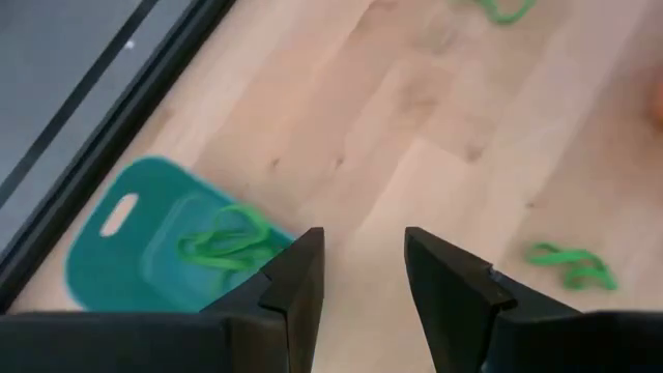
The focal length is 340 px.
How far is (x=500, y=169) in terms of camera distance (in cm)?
23.9

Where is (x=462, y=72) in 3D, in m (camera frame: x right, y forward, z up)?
(0.099, 0.258, 0.091)

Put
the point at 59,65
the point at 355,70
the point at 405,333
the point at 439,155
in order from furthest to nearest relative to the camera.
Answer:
the point at 59,65 → the point at 355,70 → the point at 439,155 → the point at 405,333

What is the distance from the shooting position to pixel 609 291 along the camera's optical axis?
0.213 meters

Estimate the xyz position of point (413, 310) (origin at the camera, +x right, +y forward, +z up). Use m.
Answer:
(0.054, 0.229, -0.083)

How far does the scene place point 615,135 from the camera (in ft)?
0.761

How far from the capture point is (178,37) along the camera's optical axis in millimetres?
287

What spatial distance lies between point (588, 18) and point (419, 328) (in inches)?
10.38

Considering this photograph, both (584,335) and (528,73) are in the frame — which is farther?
(528,73)

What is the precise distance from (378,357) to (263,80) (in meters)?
0.233

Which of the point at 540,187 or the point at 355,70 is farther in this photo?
the point at 355,70

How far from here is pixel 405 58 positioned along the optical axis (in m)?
0.268

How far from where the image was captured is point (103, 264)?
0.751 ft

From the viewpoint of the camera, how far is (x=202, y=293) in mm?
251

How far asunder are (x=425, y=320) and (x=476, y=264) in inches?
0.90

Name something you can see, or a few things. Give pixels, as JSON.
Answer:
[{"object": "loose green band", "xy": [570, 265]}]

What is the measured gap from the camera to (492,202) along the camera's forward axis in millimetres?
236

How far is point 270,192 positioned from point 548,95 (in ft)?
0.720
